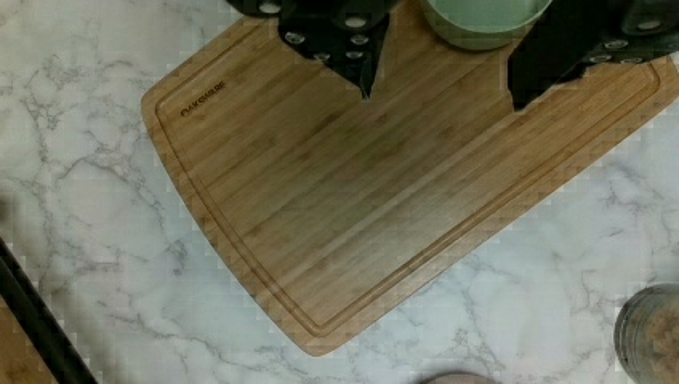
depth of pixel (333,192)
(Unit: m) ~0.448 m.
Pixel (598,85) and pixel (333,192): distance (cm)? ~25.3 cm.
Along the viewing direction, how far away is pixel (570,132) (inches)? ~17.2 in.
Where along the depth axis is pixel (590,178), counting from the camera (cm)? ~43.7 cm.
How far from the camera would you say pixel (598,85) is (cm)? ~43.9 cm.
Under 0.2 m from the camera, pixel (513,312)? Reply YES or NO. NO.
